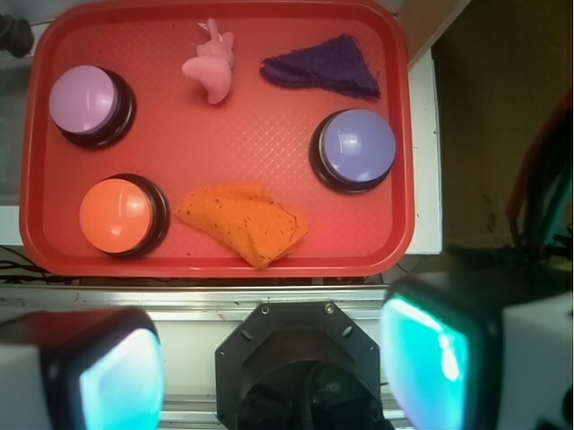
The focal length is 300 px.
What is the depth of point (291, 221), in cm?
27.8
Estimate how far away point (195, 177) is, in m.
0.308
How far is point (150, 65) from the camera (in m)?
0.313
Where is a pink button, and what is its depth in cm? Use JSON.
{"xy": [84, 99], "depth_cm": 27.9}
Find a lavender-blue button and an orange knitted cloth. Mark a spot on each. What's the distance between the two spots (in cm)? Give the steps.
Lavender-blue button: at (358, 147), depth ≈ 28.3 cm
Orange knitted cloth: at (245, 222), depth ≈ 27.2 cm
Difference across the image ≈ 13.0 cm
Depth difference = 28.3 − 27.2 = 1.1 cm
Straight-line distance = √(difference across the image² + depth difference²) = √(13.0² + 1.1²) = 13.0 cm
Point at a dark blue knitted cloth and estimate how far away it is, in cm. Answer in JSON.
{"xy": [325, 66], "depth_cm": 30.5}
